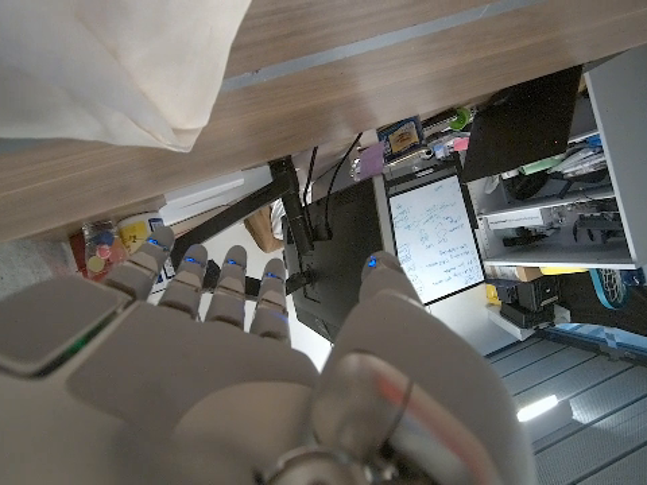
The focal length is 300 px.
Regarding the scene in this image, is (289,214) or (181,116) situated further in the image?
(289,214)

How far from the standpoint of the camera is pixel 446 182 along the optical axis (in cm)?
243.3

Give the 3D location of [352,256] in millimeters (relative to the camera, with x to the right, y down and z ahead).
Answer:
(57, 29, 647)

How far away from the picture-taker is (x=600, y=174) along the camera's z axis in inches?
73.46

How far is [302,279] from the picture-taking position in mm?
857

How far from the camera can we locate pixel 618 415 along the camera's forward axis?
183.0 cm

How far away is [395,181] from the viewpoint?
232.1 cm

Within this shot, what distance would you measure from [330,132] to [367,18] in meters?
0.251

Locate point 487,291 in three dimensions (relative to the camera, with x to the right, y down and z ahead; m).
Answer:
(1.370, 0.393, 2.754)

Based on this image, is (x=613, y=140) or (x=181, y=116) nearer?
(x=181, y=116)

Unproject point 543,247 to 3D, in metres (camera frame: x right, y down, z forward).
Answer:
(1.479, 0.035, 2.264)

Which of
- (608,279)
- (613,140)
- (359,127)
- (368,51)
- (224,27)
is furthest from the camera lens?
(608,279)

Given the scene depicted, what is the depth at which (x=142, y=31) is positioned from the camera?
0.370ft

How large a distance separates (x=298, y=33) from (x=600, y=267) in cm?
215.3

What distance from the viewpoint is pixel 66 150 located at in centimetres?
22.8

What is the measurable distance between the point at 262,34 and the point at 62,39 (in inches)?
5.32

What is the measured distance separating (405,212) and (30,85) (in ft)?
7.681

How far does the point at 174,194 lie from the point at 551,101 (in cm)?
82.5

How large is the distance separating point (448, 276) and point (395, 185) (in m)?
0.760

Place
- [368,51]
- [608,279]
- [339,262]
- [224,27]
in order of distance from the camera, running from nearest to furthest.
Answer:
1. [224,27]
2. [368,51]
3. [339,262]
4. [608,279]

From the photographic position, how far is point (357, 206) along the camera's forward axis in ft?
1.976

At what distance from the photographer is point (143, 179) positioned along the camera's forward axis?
365mm

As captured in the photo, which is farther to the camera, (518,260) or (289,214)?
(518,260)
